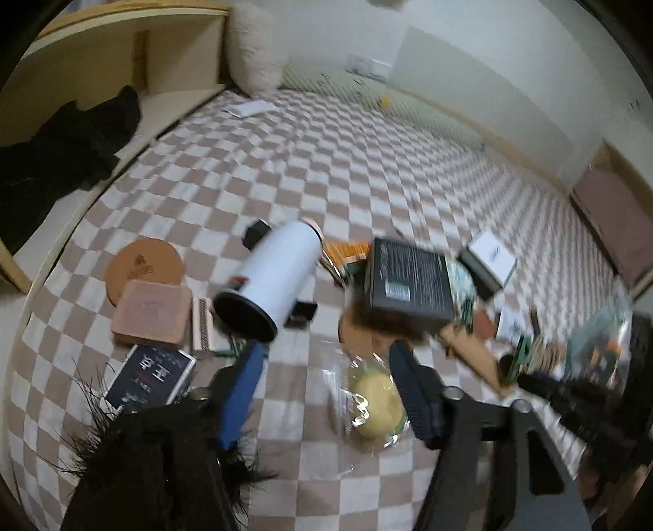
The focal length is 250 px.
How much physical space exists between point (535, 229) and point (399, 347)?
2.779ft

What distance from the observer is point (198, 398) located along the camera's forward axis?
0.068 metres

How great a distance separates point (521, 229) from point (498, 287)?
40.3 centimetres

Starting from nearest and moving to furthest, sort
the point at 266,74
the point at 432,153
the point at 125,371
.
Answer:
the point at 125,371 → the point at 266,74 → the point at 432,153

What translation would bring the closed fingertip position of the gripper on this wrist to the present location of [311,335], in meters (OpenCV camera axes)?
(-0.013, 0.024, 0.129)

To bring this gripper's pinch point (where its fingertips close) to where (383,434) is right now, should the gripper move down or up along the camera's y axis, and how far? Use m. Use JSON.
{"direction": "down", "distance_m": 0.103}

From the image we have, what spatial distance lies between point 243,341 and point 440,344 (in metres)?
0.242

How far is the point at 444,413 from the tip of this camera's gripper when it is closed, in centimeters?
7.6

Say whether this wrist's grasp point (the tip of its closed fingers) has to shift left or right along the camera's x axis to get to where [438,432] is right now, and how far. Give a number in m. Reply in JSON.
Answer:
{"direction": "right", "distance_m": 0.035}

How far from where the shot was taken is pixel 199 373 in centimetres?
19.8

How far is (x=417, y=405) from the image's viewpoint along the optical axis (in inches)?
3.02

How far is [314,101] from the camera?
663 mm

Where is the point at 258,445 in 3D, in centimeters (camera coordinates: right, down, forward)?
(-5.6, 14.2, 17.7)

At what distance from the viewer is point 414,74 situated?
0.706 meters

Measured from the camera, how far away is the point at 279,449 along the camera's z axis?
180mm

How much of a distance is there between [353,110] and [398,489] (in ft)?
3.038

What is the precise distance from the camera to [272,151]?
423mm

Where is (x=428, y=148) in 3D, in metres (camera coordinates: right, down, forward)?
(0.337, -0.420, 0.674)

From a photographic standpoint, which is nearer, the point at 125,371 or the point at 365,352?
the point at 125,371

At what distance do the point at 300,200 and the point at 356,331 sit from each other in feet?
0.705

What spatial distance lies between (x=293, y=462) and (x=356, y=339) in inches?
5.73

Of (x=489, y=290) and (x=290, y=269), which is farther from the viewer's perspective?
(x=489, y=290)

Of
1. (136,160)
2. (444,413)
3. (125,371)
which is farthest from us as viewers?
(136,160)

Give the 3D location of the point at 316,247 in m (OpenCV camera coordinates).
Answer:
(-0.008, -0.035, 0.268)

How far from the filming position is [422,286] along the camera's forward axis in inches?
10.50

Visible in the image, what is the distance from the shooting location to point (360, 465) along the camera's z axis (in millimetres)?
188

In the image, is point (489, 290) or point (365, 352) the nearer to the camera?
point (365, 352)
